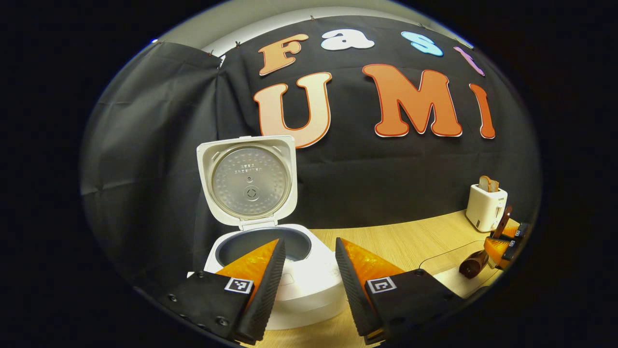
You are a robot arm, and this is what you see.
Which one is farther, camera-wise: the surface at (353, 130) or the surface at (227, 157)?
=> The surface at (353, 130).
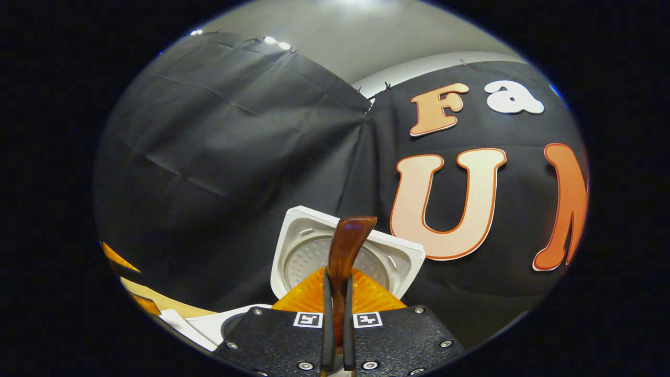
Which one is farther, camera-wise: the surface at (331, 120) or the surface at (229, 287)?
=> The surface at (331, 120).
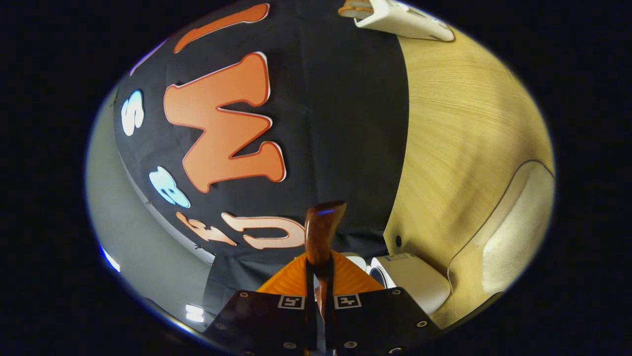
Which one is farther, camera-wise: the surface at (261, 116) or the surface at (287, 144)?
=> The surface at (287, 144).
